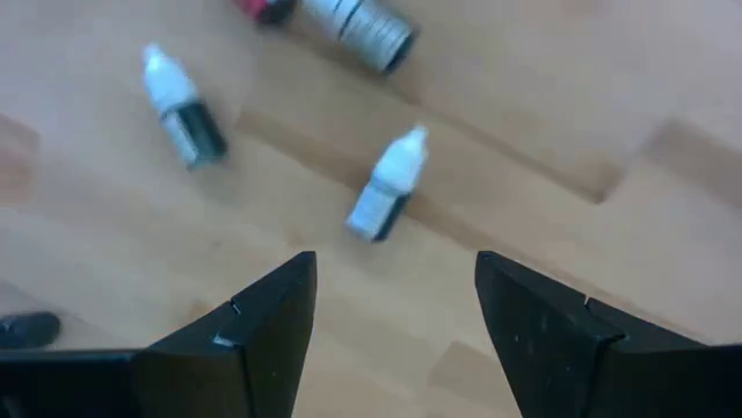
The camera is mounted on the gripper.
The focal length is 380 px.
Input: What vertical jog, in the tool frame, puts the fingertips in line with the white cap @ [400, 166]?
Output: Looks like 2.0 centimetres up.
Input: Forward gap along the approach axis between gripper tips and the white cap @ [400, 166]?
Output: Estimated 4.7 centimetres.
